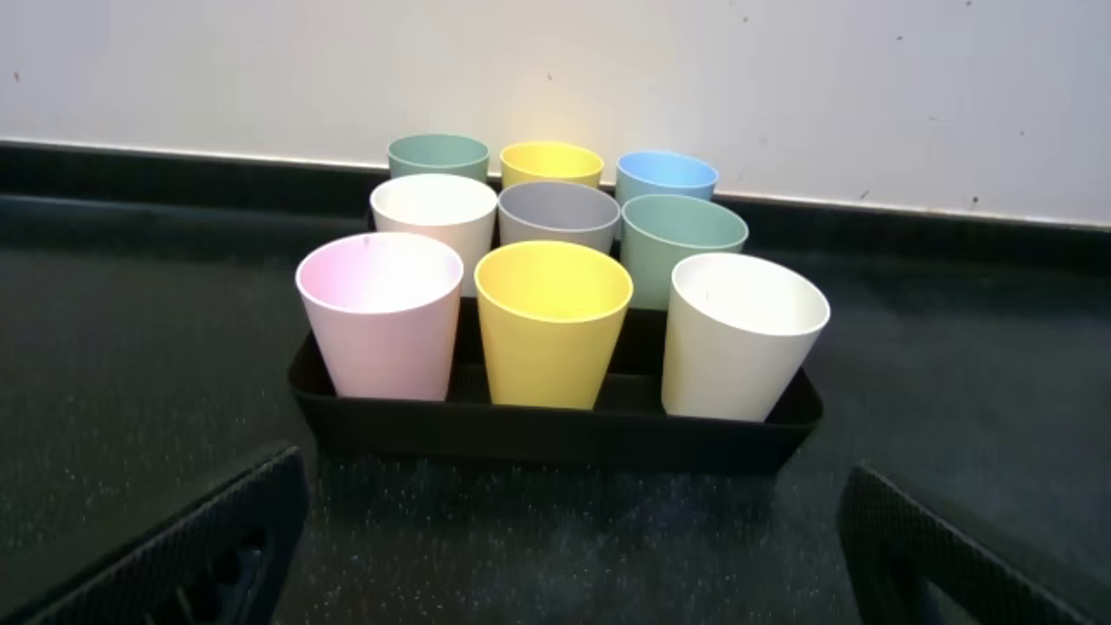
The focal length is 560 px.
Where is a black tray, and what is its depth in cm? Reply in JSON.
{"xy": [618, 434], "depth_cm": 27.9}
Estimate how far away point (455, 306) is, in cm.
27.9
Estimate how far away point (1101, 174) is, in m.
0.539
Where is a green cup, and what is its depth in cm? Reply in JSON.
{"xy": [681, 226], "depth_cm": 40.6}
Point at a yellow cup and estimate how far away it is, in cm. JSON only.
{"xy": [552, 285], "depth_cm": 32.5}
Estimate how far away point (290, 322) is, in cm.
38.8
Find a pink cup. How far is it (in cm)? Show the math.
Pixel: (379, 280)
Edges: (373, 395), (381, 232)
Span in pixels = sqrt((381 - 373)^2 + (395 - 232)^2) = 163 px
Actual span: about 8.7 cm
Depth = focal length * actual span / span in pixels = 560 * 8.7 / 163 = 29.9 cm
